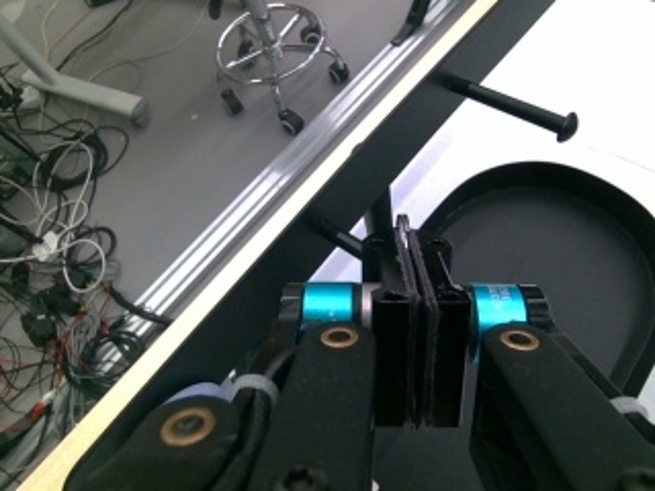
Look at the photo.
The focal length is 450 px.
Say which is nearer to the lens: the tray near (582, 254) or the point at (598, 111).
Options: the tray near (582, 254) | the point at (598, 111)
the tray near (582, 254)
Please tell me the depth of the point at (279, 117) as seen from the camera.
Options: 2.38 m | 1.26 m
1.26 m
Is the separation between the point at (375, 29) and the camera under 2 m?
Options: No | Yes
Yes
Quick check: how far is the tray near (582, 254) from the point at (598, 111)?
Options: 0.13 m | 0.22 m
0.13 m
Roughly how far is the point at (3, 160) from the point at (35, 213) in the actual scene?
Options: 0.37 m | 0.17 m
0.17 m
